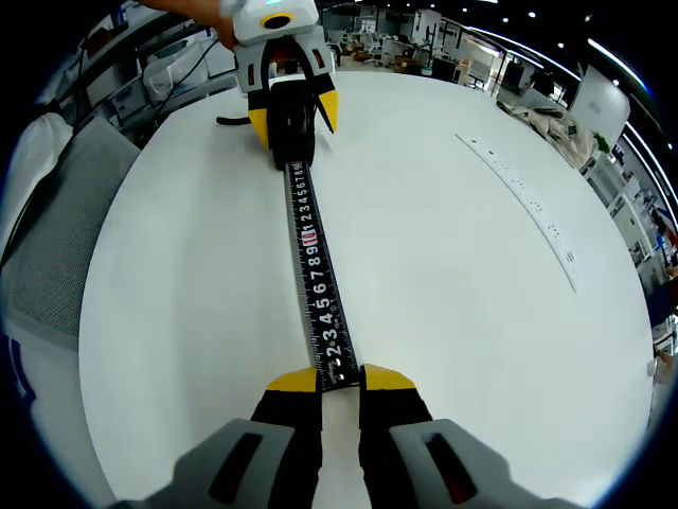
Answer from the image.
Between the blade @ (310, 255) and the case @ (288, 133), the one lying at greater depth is the case.
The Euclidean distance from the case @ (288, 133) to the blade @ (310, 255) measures 12 cm.
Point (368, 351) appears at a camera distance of 13 cm.
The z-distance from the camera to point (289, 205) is 18 cm.
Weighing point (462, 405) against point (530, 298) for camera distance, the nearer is point (462, 405).
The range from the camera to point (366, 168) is 22 cm.
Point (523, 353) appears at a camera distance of 13 cm.
